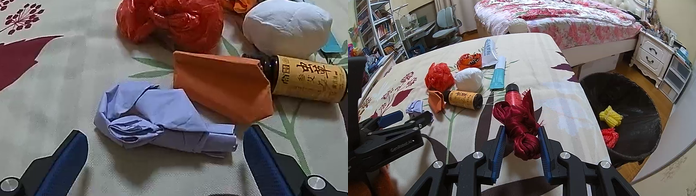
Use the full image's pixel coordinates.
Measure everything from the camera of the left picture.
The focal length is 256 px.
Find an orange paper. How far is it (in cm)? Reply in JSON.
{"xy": [220, 85], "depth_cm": 13.4}
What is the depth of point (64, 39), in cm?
18.3
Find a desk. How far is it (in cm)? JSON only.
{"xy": [15, 112], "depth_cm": 14.2}
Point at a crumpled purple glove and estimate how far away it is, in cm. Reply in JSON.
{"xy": [157, 119], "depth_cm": 11.9}
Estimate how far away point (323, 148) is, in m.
0.124
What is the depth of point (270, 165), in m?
0.084
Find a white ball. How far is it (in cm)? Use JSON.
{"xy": [286, 28], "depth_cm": 14.4}
